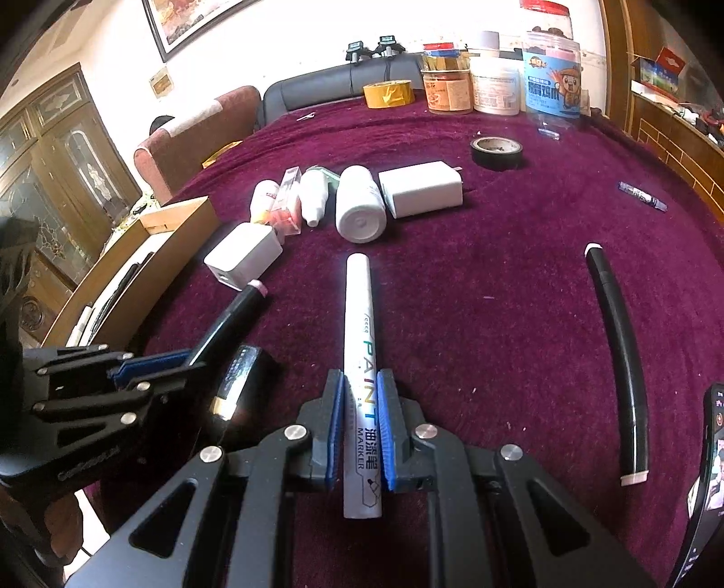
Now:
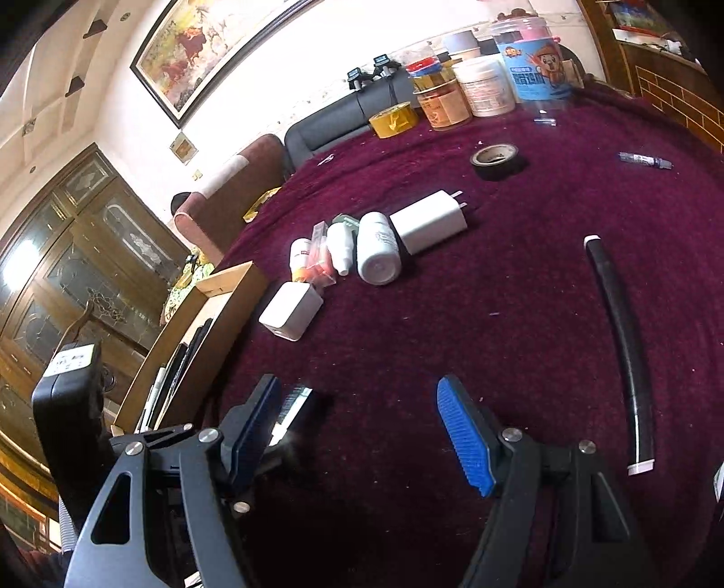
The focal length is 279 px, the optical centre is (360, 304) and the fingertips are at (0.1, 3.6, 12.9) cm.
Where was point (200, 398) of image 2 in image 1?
[122, 345]
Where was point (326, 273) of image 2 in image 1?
[291, 221]
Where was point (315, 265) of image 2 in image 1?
[281, 209]
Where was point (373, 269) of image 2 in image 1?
[353, 222]
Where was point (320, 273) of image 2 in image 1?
[285, 219]
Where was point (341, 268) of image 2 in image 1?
[310, 218]
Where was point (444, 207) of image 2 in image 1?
[440, 178]
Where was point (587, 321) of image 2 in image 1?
[584, 325]
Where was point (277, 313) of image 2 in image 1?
[226, 256]
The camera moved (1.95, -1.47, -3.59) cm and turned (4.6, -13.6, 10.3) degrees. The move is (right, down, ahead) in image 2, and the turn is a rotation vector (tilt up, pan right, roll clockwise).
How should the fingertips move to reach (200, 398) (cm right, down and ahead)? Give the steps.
Match in image 1: (122, 345)
Lens distortion: too large to triangulate
Estimated depth ≈ 25.3 cm
Right of the camera ≈ -17.3 cm
Down from the camera ≈ 10.2 cm
From the fingertips = (right, down, depth) − fingertips = (-17.3, 10.2, 25.3) − (0.1, 3.6, 12.9) = (-17.4, 6.6, 12.4) cm
If I closed now, would that point be between the fingertips? no
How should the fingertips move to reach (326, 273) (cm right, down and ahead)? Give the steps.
Match in image 1: (291, 221)
Lens distortion: too large to triangulate
Estimated depth ≈ 27.1 cm
Right of the camera = (x − centre x) × depth / focal length = (326 − 360) × 27.1 / 279 = -3.3 cm
Down from the camera = (y − centre y) × depth / focal length = (273 − 304) × 27.1 / 279 = -3.0 cm
From the fingertips = (right, down, depth) − fingertips = (-3.3, -3.0, 27.1) − (0.1, 3.6, 12.9) = (-3.4, -6.6, 14.2) cm
If I closed now, would that point be between the fingertips? no
